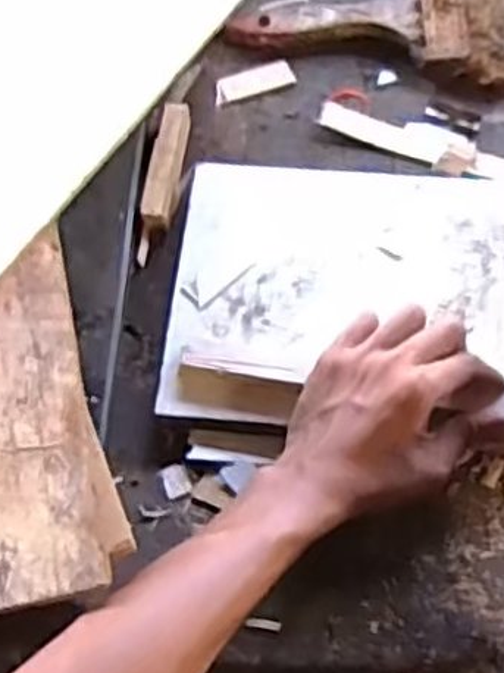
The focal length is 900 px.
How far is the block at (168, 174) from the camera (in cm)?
61.7
